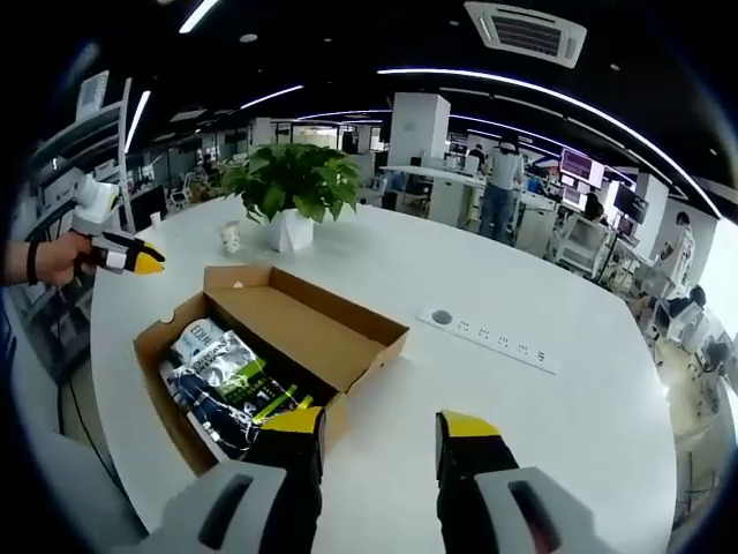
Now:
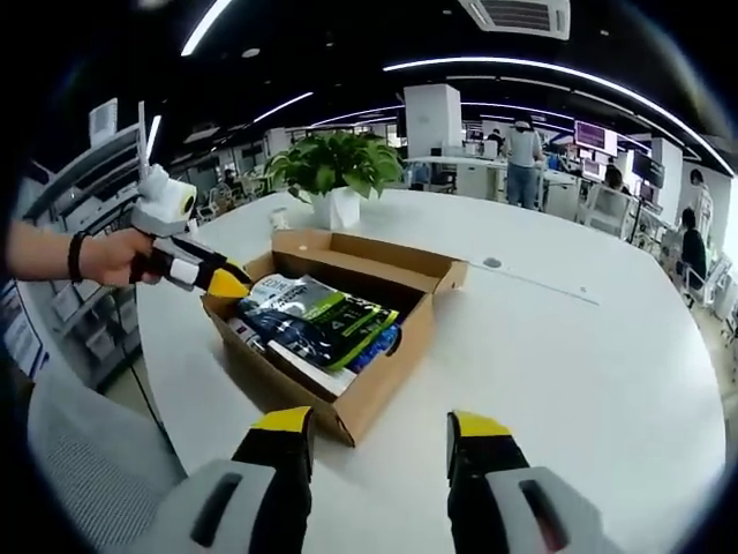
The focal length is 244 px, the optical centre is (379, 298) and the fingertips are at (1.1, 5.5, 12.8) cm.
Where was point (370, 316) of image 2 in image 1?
[283, 400]
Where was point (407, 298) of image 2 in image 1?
[322, 388]
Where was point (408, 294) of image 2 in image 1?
[323, 386]
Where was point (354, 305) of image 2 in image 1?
[270, 382]
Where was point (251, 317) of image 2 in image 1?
[173, 379]
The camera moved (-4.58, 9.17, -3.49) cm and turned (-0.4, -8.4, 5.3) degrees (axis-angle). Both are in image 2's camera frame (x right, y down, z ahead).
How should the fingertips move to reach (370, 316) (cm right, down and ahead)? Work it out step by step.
Same point in image 1: (283, 400)
Lens distortion: too large to triangulate
Estimated depth: about 26.4 cm
Right of the camera = (x - centre x) * depth / focal length = (370 - 379) * 26.4 / 244 = -1.0 cm
Down from the camera = (y - centre y) * depth / focal length = (316 - 298) * 26.4 / 244 = 1.9 cm
From the fingertips = (right, down, depth) - fingertips = (-1.0, 1.9, 26.4) - (1.1, 5.5, 12.8) = (-2.1, -3.6, 13.6) cm
Would closing now pinch that exact spot? no
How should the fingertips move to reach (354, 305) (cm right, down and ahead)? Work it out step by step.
Same point in image 1: (270, 382)
Lens distortion: too large to triangulate
Estimated depth: about 28.8 cm
Right of the camera = (x - centre x) * depth / focal length = (354 - 379) * 28.8 / 244 = -3.0 cm
Down from the camera = (y - centre y) * depth / focal length = (305 - 298) * 28.8 / 244 = 0.8 cm
From the fingertips = (right, down, depth) - fingertips = (-3.0, 0.8, 28.8) - (1.1, 5.5, 12.8) = (-4.1, -4.7, 16.0) cm
Would closing now pinch that exact spot? no
